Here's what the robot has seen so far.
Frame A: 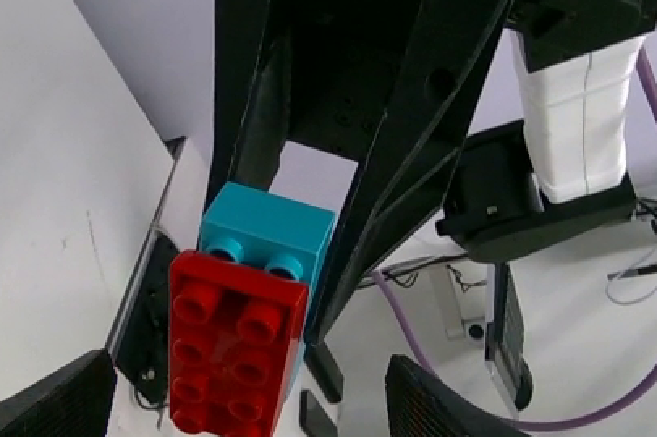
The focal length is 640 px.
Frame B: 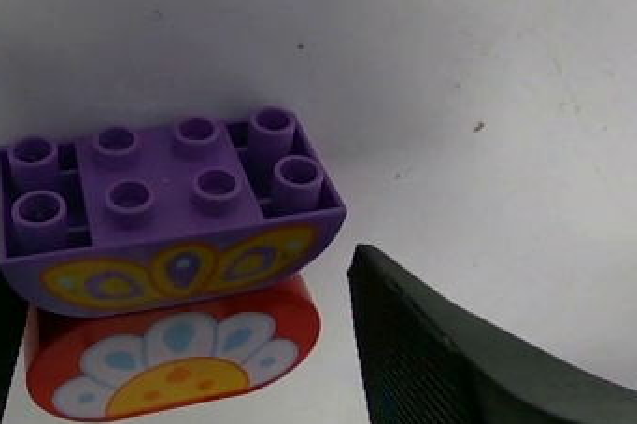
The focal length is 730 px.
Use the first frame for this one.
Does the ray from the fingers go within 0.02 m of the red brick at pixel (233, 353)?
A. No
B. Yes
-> B
